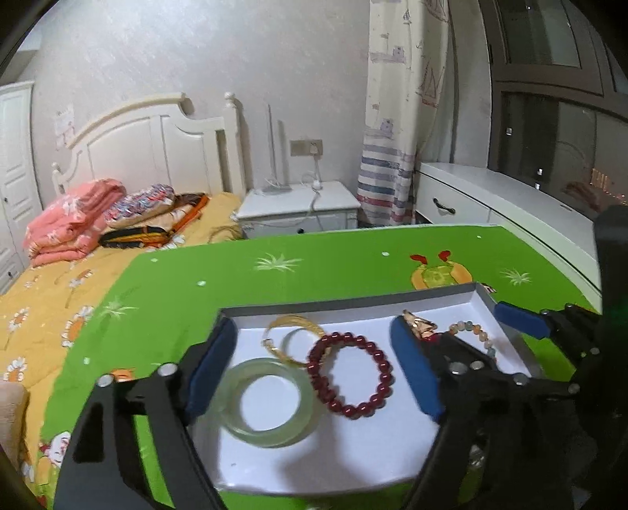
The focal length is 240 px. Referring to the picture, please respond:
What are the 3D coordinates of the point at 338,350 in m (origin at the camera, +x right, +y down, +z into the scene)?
(0.023, 0.085, 0.212)

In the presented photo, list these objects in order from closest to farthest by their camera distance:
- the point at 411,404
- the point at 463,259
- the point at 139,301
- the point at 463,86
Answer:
the point at 411,404, the point at 139,301, the point at 463,259, the point at 463,86

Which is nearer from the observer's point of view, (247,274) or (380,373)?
(380,373)

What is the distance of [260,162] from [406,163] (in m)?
0.778

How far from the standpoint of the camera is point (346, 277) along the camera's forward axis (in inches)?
12.35

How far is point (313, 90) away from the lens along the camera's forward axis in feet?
3.425

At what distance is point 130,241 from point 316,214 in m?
0.797

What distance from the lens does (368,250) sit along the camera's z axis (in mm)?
368

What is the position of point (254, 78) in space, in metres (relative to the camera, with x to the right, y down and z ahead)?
(-0.306, -0.932, 0.973)

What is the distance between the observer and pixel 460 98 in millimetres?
675

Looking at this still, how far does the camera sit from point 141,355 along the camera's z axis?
0.201 meters

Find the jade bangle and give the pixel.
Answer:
(271, 408)

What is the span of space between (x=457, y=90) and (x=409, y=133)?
332mm

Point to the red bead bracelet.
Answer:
[349, 376]

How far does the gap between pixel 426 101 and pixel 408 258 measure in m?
0.669

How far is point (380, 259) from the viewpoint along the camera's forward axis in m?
0.344

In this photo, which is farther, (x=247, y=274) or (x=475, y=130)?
(x=475, y=130)

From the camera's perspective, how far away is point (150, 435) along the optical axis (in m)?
0.128

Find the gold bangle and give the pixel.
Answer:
(294,337)

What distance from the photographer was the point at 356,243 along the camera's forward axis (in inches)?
15.28
